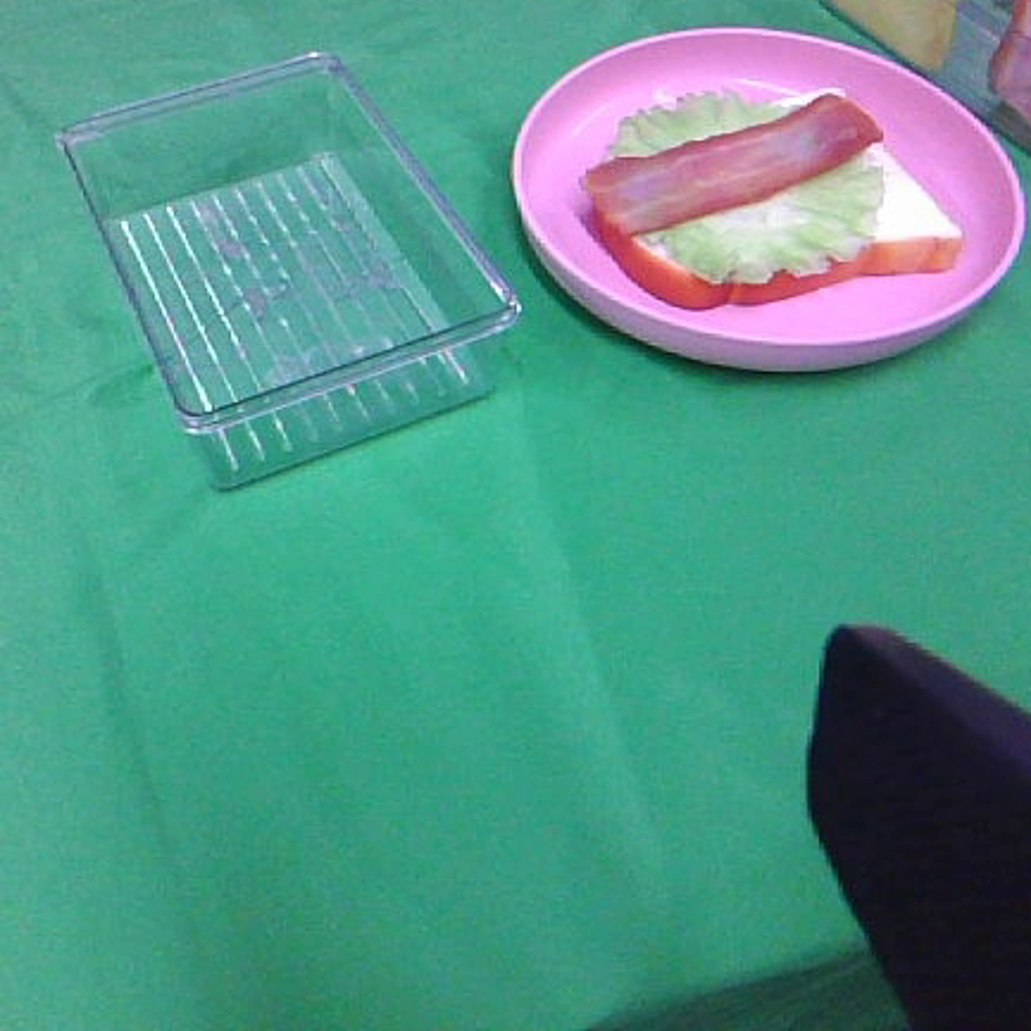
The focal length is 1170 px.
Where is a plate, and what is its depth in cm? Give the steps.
Position in the image: (870, 317)
Opposite edges: (516, 150), (1016, 250)
Size in the image = √((1016 − 516)² + (250 − 150)²) = 510 px
True size ≈ 20.6 cm
Depth = focal length × true size ÷ size in the image = 1170 × 20.6 ÷ 510 = 47.3 cm
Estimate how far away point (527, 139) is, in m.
0.529
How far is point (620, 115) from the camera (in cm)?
56.4
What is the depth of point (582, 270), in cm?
47.6
